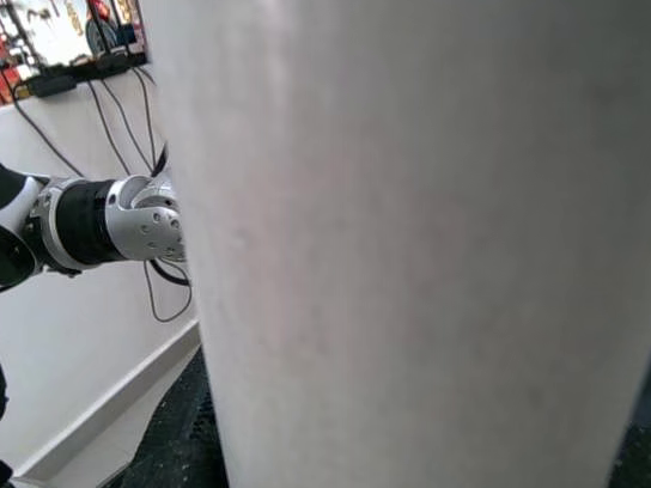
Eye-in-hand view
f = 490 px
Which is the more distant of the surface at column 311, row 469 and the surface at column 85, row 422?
the surface at column 85, row 422
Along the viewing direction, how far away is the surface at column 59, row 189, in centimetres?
34.0 centimeters
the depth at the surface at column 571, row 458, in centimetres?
6.0 centimeters
